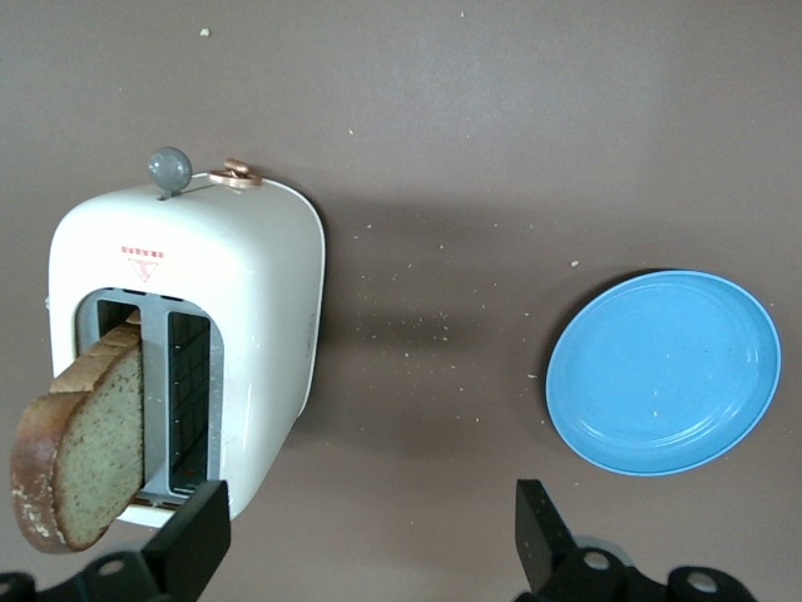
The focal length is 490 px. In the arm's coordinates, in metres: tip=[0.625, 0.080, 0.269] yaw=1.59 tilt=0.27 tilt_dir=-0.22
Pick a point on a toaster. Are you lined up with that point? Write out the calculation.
Toaster: pixel (252, 289)
Where the gripper would land: (412, 269)
Gap right in the picture ~ -0.081 m
Gap up in the picture ~ 0.034 m (measured in the arm's xy plane; from this camera angle, the point appears below the landing spot)
Picture right, in the arm's axes = (cos(yaw), sin(yaw)) = (cos(1.59), sin(1.59)) = (-0.019, 1.000)
Picture up, in the arm's axes = (-sin(yaw), cos(yaw)) = (-1.000, -0.019)
Move = gap right * picture right + gap up * picture up = -0.081 * (-0.019, 1.000) + 0.034 * (-1.000, -0.019) = (-0.032, -0.082) m
New position = tip + move = (0.625, 0.080) + (-0.032, -0.082) = (0.593, -0.002) m
Length of the move = sqrt((-0.032)**2 + (-0.082)**2) = 0.088 m
Lined up (within 0.02 m)? 0.088 >= 0.02, so no
